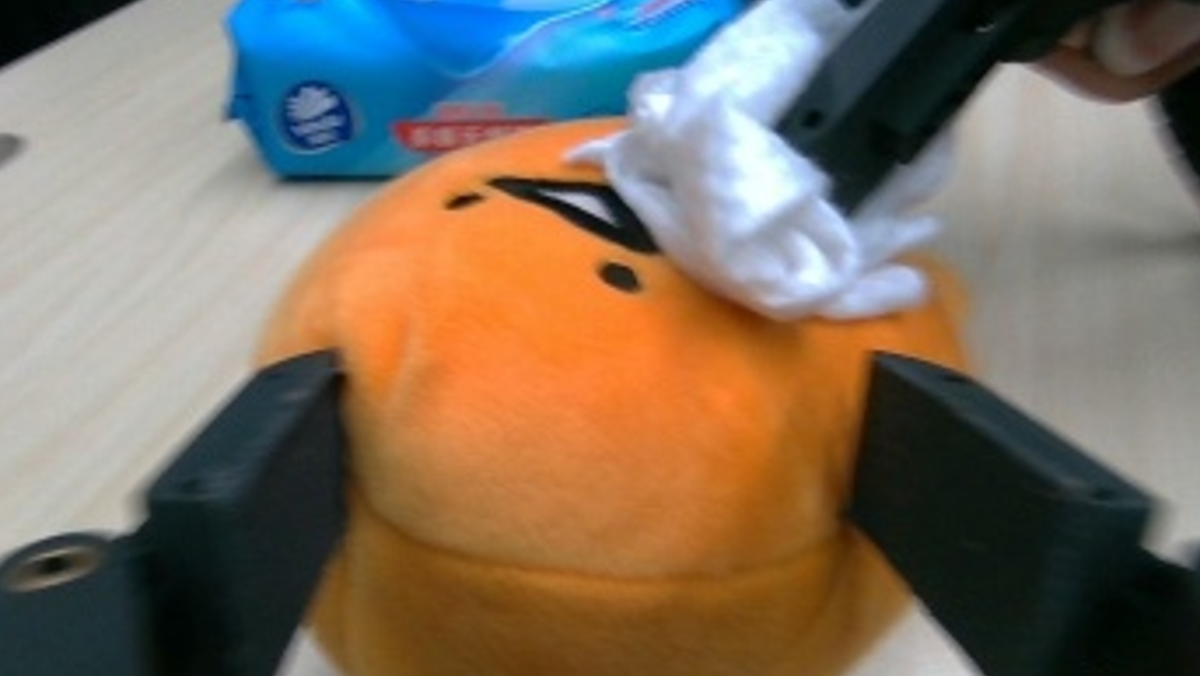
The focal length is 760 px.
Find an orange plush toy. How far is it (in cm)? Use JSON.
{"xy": [603, 590], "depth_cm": 7.8}
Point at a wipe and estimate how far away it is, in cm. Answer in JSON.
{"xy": [718, 183], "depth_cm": 9.1}
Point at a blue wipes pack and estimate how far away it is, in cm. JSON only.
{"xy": [425, 40], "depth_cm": 27.4}
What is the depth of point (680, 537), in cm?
7.8
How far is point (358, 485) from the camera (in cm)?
8.6
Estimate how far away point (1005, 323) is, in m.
0.225
